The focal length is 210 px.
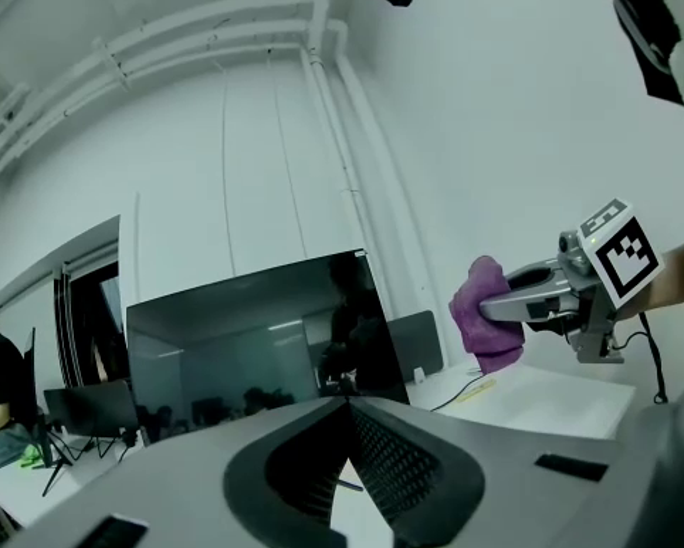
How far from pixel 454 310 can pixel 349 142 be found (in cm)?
106.4

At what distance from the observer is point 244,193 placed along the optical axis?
0.91m

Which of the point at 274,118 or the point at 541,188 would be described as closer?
the point at 541,188

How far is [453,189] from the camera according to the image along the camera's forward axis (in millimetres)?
812

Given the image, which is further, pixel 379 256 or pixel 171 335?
pixel 379 256

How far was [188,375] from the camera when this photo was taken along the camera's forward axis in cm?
38.1

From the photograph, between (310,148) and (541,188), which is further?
(310,148)

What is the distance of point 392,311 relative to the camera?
0.85 meters

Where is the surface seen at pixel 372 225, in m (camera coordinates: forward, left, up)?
(0.940, -0.135, 0.220)

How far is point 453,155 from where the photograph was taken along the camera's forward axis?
2.570ft

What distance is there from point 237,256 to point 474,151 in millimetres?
1042

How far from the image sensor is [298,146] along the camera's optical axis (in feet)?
3.27

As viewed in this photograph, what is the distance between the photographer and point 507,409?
0.39 metres

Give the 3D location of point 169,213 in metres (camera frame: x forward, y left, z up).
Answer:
(0.849, 0.808, 0.294)

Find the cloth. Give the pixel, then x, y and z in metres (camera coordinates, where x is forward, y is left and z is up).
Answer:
(481,311), at (0.219, -0.163, -0.042)

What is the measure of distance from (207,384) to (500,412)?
0.69 meters

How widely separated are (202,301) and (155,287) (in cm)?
61.1

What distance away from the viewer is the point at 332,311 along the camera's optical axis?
0.45 m
